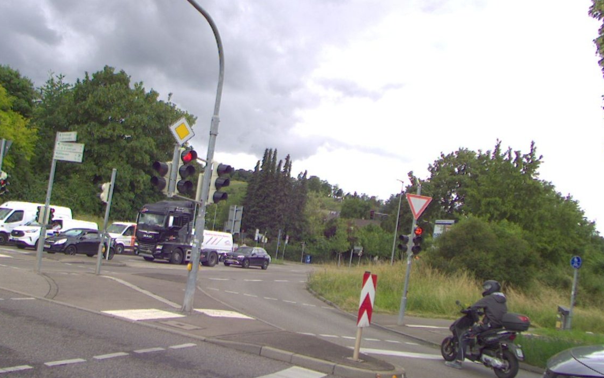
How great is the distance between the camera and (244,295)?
691 inches

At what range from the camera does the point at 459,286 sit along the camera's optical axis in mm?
23790

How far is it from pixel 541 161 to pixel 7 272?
32078 millimetres

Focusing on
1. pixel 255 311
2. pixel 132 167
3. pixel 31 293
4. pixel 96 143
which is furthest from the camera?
pixel 132 167

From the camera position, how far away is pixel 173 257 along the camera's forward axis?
101 ft

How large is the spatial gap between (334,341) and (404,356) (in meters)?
1.65

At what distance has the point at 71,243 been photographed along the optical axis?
25.0 meters

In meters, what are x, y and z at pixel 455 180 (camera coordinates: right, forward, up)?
(11.89, 43.43, 0.53)

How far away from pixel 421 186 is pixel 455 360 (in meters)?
35.6

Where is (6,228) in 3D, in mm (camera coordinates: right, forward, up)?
(-16856, 28486, -2082)

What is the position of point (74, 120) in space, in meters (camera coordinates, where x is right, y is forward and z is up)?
(-23.84, 54.05, 6.93)

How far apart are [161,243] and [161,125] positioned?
30.3 meters

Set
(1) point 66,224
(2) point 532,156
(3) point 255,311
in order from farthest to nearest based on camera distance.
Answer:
(2) point 532,156
(1) point 66,224
(3) point 255,311

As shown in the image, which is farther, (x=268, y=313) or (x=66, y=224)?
(x=66, y=224)

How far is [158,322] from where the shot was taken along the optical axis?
347 inches

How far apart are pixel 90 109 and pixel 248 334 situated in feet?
164

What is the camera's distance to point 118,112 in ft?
175

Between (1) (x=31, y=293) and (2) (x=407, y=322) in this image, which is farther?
(2) (x=407, y=322)

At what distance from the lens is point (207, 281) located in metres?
20.7

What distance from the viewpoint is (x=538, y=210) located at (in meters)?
33.9

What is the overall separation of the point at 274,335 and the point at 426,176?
38134mm

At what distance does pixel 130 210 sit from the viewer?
55.2 meters

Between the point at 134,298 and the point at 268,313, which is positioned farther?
the point at 268,313
